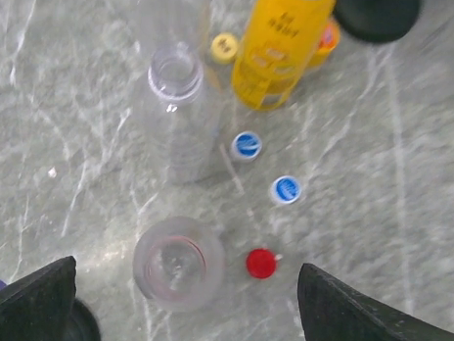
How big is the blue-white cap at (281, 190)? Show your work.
Actual size ~ 3.2 cm
Edges: (270, 190), (300, 190)
Size in the image = 300 - 270 = 30 px
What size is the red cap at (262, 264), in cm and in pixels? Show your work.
Actual size ~ 3.2 cm
Edges: (246, 264), (276, 264)
Size in the image = 276 - 246 = 30 px
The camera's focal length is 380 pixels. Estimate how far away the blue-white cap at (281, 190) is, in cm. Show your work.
Distance from the camera = focal length * actual size / size in the image = 380 * 3.2 / 30 = 40.5 cm
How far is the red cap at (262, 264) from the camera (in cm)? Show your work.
Distance from the camera = focal length * actual size / size in the image = 380 * 3.2 / 30 = 40.5 cm
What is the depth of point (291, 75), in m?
0.34
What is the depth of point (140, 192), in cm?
41.0
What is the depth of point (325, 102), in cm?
42.7
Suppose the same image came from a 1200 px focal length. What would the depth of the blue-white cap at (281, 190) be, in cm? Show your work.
Distance from the camera = focal length * actual size / size in the image = 1200 * 3.2 / 30 = 128.0 cm
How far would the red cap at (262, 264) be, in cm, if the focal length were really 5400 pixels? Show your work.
Distance from the camera = focal length * actual size / size in the image = 5400 * 3.2 / 30 = 576.0 cm
